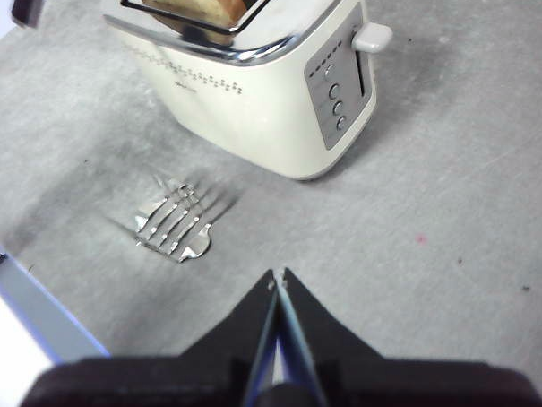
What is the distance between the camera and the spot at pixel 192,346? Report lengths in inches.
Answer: ~3.3 in
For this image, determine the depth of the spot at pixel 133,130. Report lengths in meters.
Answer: ~0.578 m
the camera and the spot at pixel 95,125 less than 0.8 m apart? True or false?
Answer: true
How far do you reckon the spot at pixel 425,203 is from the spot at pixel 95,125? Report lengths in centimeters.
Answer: ~48.1 cm
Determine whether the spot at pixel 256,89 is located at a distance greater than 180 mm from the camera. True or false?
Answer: true
